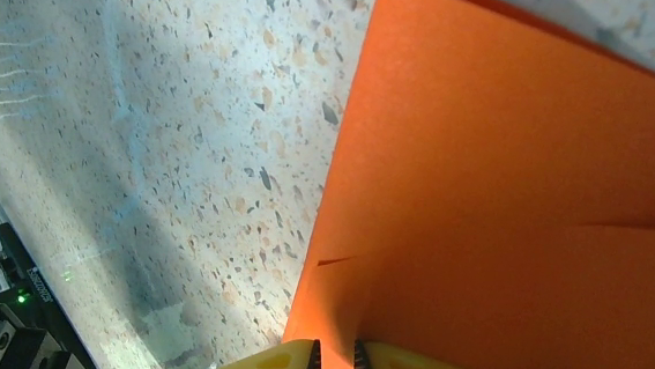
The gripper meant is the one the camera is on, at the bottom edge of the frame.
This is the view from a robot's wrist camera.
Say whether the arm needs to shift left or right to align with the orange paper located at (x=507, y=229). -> Right, as far as I can tell.
